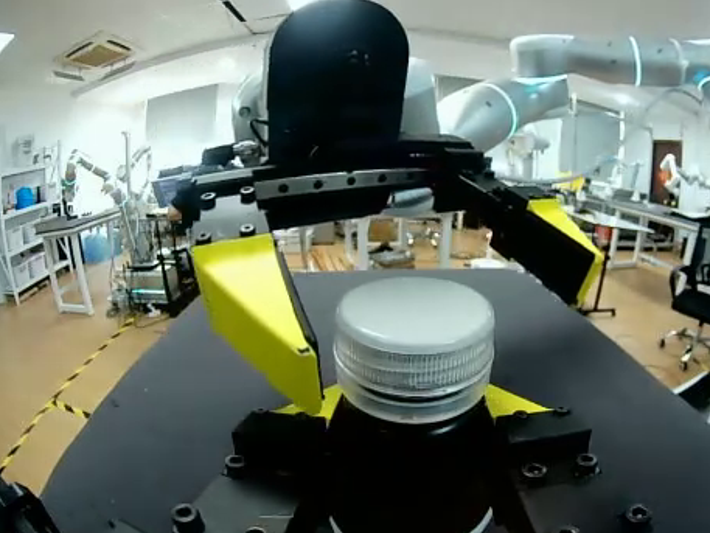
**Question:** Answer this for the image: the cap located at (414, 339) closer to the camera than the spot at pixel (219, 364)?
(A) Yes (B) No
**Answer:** A

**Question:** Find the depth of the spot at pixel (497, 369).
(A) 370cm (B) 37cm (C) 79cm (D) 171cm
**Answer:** B

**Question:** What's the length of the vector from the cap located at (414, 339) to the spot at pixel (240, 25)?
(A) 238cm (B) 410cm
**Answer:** B

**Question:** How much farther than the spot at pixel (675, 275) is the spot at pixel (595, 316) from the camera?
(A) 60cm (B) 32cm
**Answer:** A

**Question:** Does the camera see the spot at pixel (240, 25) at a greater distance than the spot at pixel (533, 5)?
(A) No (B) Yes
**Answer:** B

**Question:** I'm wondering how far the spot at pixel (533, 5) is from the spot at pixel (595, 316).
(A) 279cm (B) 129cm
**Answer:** A

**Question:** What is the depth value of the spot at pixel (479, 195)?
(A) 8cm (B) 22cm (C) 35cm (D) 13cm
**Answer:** D

